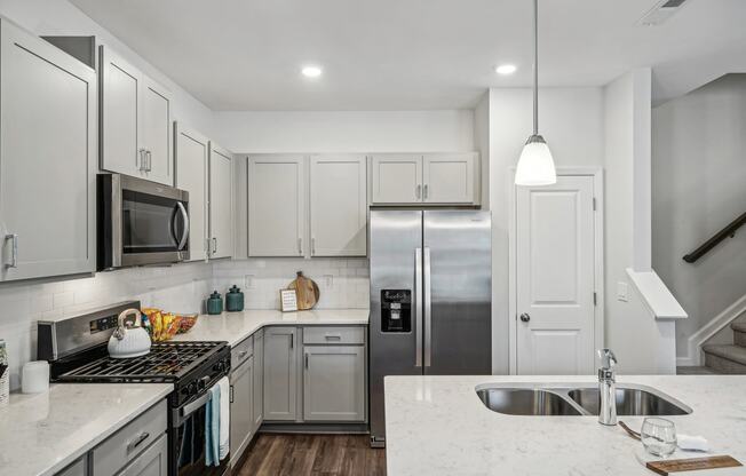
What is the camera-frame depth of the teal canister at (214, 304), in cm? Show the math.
Opposite edges: (214, 290), (214, 315)
Actual size across the view ≈ 20.3 cm
Size in pixels = 315 − 290 = 25 px
Focal length ≈ 480 px
Depth = focal length × actual size / size in pixels = 480 × 20.3 / 25 = 389.8 cm
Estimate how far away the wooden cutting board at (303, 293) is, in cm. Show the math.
Opposite edges: (296, 272), (313, 308)
Actual size across the view ≈ 35.4 cm
Size in pixels = √((313 − 296)² + (308 − 272)²) = 40 px
Depth = focal length × actual size / size in pixels = 480 × 35.4 / 40 = 424.8 cm
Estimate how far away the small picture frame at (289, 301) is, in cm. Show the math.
Opposite edges: (288, 289), (288, 312)
Actual size across the view ≈ 19.8 cm
Size in pixels = 312 − 289 = 23 px
Depth = focal length × actual size / size in pixels = 480 × 19.8 / 23 = 413.2 cm
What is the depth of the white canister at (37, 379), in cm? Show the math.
Opposite edges: (35, 360), (35, 393)
Actual size across the view ≈ 12.9 cm
Size in pixels = 393 − 360 = 33 px
Depth = focal length × actual size / size in pixels = 480 × 12.9 / 33 = 187.6 cm
